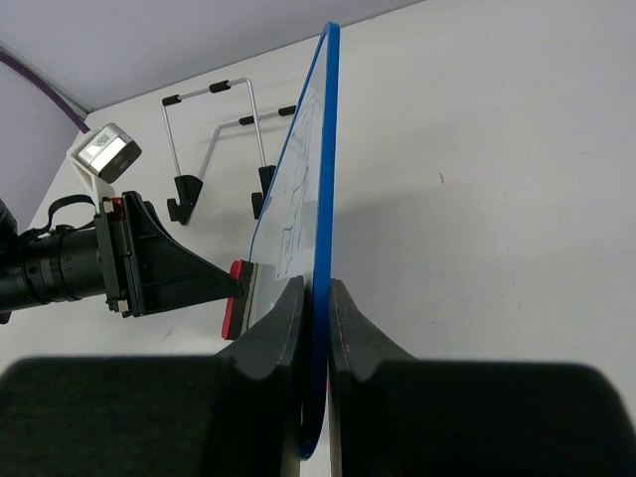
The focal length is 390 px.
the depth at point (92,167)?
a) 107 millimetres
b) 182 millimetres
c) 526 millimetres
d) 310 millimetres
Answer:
d
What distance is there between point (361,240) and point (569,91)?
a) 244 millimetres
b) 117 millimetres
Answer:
a
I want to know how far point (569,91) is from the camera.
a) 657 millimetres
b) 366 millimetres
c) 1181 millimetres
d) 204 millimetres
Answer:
b
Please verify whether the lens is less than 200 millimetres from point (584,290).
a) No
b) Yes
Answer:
a
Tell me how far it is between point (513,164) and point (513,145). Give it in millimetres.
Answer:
22 millimetres.
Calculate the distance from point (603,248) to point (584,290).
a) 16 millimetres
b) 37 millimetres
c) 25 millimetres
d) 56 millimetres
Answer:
b
